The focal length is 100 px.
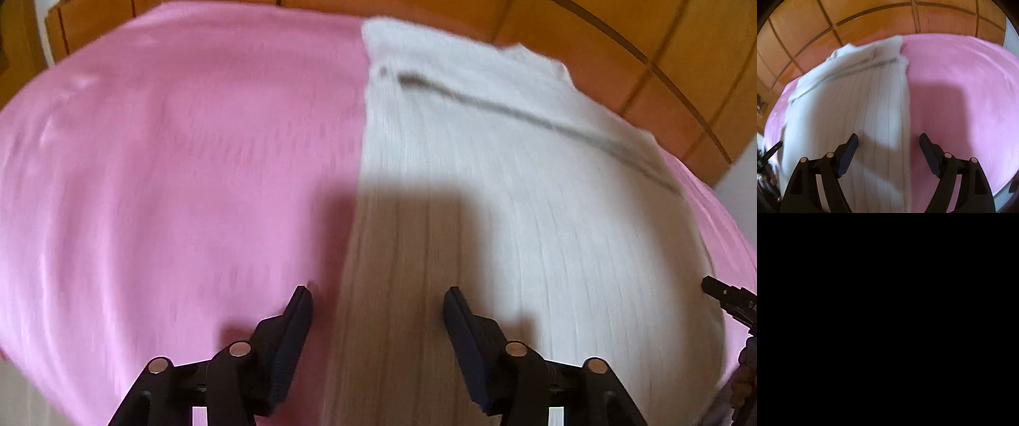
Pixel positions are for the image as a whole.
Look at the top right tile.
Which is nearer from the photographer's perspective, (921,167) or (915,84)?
(921,167)

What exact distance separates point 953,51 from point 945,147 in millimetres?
277

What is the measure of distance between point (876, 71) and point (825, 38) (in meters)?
0.416

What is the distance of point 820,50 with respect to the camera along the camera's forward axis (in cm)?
39.0

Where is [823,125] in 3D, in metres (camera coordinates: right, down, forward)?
(-0.129, 0.035, 0.173)

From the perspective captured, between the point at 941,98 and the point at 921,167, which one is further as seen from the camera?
the point at 941,98

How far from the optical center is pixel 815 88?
0.254 meters

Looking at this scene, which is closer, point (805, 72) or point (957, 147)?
point (957, 147)

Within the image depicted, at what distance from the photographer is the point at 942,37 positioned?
11.25 inches

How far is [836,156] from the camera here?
7.5 cm

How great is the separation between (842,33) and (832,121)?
0.420 meters

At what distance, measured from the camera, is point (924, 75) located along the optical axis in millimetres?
188

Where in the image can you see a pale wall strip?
[1011,36]

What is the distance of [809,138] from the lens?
16.6 centimetres

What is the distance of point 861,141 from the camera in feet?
0.451

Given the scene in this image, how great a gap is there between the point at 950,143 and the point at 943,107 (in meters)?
0.059

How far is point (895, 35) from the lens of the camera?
0.366 metres

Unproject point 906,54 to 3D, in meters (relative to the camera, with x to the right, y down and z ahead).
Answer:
(0.054, -0.148, 0.247)
